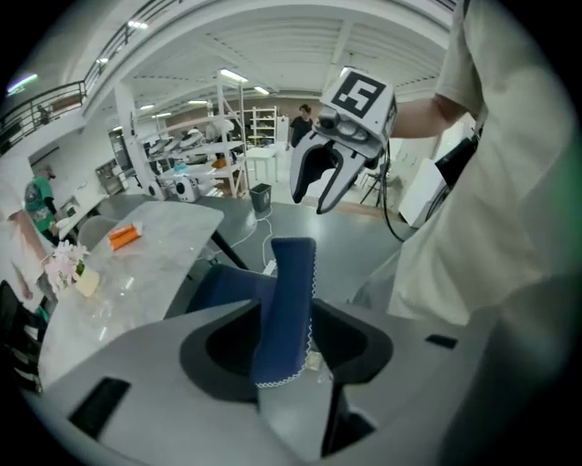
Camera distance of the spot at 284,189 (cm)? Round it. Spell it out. Three hundred one centimetres
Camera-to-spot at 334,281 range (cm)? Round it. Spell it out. One hundred fifteen centimetres
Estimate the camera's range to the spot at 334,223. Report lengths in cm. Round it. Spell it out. One hundred seventy centimetres
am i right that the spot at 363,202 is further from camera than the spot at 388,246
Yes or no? Yes
